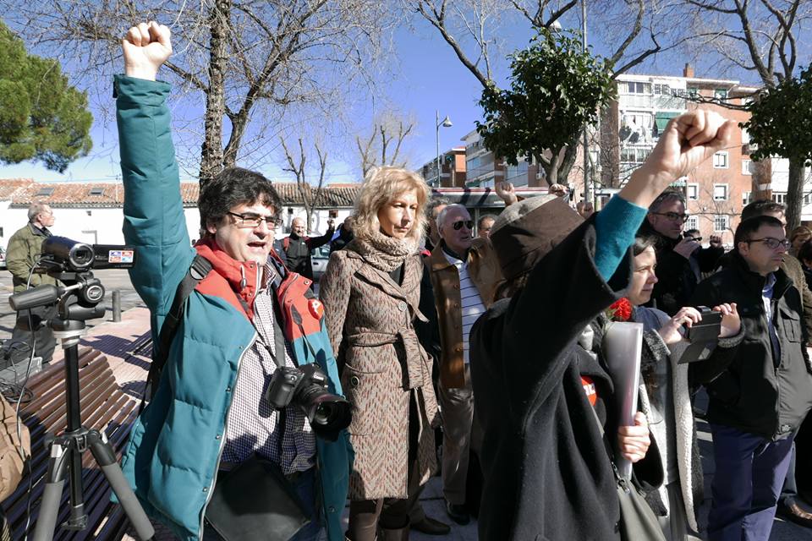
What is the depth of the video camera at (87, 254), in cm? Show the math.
Edges: (40, 254), (135, 254)
True size ~ 29.0 cm
Apparent size = 135 - 40 = 95 px
Focal length ~ 560 px
Distance = focal length * true size / apparent size = 560 * 29.0 / 95 = 170.9 cm
